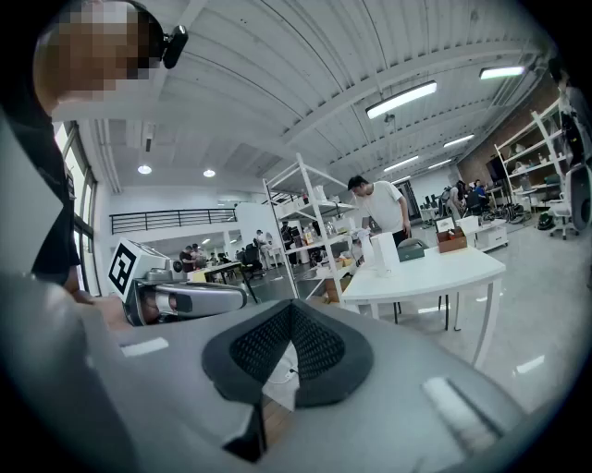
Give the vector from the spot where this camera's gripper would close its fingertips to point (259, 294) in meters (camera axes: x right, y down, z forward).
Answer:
(-0.775, 1.360, 2.883)

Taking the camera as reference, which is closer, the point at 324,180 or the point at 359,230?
the point at 359,230

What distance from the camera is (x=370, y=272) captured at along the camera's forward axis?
0.865m

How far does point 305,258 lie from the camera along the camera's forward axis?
4524 mm

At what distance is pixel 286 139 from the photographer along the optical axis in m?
2.111

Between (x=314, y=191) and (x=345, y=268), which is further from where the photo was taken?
(x=314, y=191)

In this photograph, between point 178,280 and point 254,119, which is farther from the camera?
point 254,119

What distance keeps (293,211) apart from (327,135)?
6.574 ft

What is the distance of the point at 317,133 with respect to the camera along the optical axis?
2306mm

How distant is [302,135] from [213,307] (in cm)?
254.8

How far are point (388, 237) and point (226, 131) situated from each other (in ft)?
7.825

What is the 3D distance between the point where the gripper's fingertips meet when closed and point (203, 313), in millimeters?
100

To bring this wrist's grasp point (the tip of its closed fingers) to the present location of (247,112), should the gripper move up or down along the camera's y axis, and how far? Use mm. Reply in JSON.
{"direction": "up", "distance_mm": 1680}

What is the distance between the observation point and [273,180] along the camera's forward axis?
1679mm

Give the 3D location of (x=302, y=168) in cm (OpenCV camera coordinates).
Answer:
(8.5, -66.6, 139.0)

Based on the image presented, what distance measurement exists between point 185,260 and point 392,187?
4.963 metres

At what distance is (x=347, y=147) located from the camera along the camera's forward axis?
9.755 ft

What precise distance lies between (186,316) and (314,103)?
2.489m

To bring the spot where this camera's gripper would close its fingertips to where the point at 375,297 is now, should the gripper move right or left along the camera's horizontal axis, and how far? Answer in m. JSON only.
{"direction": "right", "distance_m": 0.395}

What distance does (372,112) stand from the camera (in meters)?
1.479

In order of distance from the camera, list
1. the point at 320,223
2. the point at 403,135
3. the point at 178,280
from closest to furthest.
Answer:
the point at 178,280, the point at 320,223, the point at 403,135

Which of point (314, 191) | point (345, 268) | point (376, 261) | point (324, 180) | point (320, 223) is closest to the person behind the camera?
point (376, 261)

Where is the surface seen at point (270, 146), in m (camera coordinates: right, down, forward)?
(-0.394, -1.456, 2.146)

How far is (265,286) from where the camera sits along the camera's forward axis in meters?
3.401

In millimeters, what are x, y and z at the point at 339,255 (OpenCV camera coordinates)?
(748, 386, 2249)

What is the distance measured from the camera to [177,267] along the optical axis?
171 mm

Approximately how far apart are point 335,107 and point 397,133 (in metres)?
2.199
